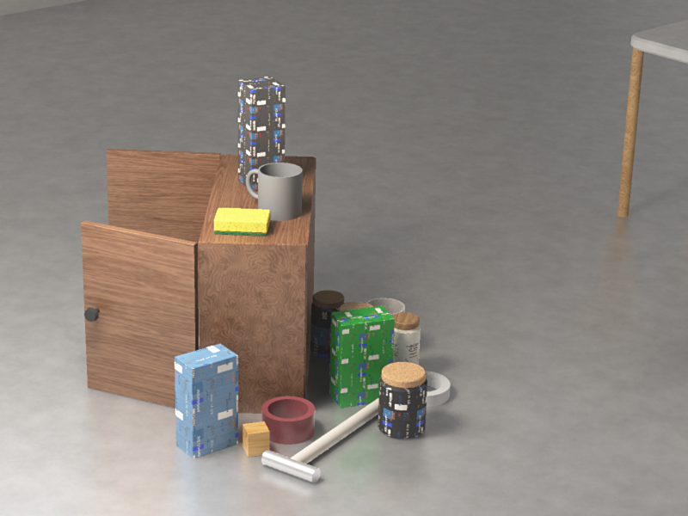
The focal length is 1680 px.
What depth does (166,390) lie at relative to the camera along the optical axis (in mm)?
3189

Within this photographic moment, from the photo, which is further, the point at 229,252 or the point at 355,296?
the point at 355,296

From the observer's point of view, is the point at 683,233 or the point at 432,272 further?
the point at 683,233

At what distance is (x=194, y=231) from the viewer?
3571 millimetres

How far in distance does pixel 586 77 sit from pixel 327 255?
1704 mm

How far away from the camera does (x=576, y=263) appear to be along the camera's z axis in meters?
3.903

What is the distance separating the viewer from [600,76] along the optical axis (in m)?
5.315

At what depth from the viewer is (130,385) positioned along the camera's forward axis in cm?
322.1

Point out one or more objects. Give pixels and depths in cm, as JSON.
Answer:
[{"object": "block", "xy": [256, 439], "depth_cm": 302.3}, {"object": "box", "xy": [260, 125], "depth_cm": 325.8}]

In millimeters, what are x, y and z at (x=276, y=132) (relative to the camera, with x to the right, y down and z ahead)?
(-132, -244, 3280)

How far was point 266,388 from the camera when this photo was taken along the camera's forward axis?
316.7 cm

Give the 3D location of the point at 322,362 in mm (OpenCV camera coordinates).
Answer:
(-43, 211, 3396)

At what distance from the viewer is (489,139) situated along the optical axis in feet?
15.476

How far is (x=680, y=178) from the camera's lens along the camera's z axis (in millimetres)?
4458

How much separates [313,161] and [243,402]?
57.4 cm

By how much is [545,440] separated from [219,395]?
61.3cm

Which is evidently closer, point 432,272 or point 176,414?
point 176,414

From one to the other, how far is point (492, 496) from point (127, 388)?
2.480 ft
